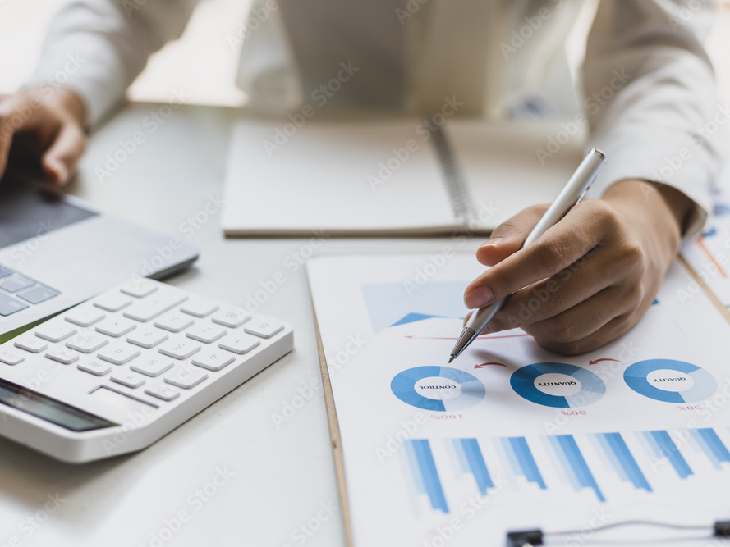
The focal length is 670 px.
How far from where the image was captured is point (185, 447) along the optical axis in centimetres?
38

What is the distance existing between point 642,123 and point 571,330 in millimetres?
346

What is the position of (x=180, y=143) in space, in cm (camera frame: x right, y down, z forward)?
(-23, -16, 82)

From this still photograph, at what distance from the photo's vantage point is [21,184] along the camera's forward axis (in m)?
0.69

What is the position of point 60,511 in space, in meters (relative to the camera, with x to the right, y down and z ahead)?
(-0.15, 0.12, 0.34)

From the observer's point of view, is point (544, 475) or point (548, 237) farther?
point (548, 237)

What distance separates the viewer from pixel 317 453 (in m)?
0.38

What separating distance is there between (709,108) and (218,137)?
1.88 feet

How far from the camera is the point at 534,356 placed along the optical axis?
470 mm

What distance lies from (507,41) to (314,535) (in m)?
0.86

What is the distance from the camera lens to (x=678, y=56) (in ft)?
2.59

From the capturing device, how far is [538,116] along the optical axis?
3.67 feet

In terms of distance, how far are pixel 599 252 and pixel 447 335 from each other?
119 millimetres

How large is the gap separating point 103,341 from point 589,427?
31 cm

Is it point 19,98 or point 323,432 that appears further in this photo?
point 19,98

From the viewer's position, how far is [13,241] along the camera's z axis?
1.87ft

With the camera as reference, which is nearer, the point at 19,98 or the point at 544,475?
the point at 544,475

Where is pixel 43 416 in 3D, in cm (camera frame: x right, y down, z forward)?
(-17, 8, 36)

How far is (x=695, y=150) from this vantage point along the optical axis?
2.19 ft

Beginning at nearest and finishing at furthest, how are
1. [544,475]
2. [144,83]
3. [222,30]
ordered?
1. [544,475]
2. [144,83]
3. [222,30]

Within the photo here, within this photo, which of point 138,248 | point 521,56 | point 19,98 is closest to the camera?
point 138,248

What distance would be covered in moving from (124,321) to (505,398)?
0.26 metres

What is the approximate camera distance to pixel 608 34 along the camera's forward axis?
85cm
